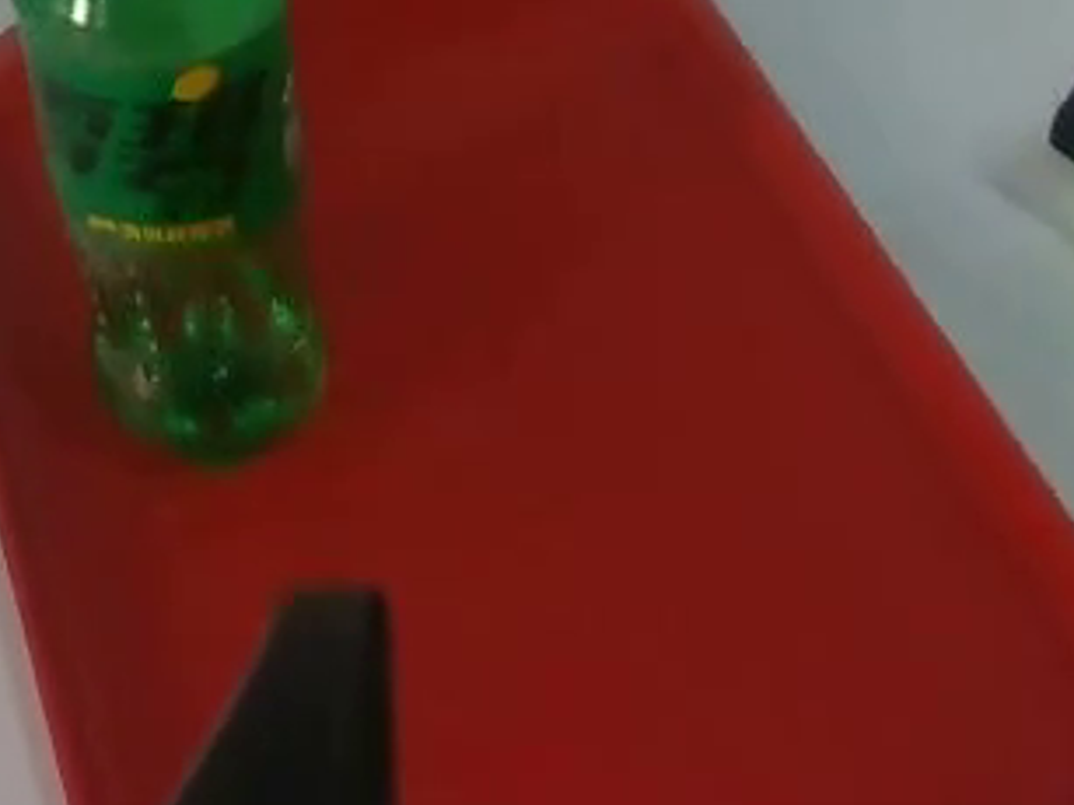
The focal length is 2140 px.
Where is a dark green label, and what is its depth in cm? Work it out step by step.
Pixel: (176, 155)
Endpoints: (49, 172), (293, 122)
Span in the image = sqrt((293 - 49)^2 + (172 - 122)^2) = 249 px
Real span ≈ 5.9 cm
Depth = focal length * real span / span in the image = 2140 * 5.9 / 249 = 50.7 cm
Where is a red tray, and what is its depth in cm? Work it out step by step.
Pixel: (764, 652)
Endpoints: (14, 593), (948, 350)
Span in the image = sqrt((948 - 14)^2 + (593 - 350)^2) = 965 px
Real span ≈ 25.7 cm
Depth = focal length * real span / span in the image = 2140 * 25.7 / 965 = 57.0 cm
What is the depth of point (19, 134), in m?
0.668
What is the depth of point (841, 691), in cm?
52.5
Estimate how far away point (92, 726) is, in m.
0.524
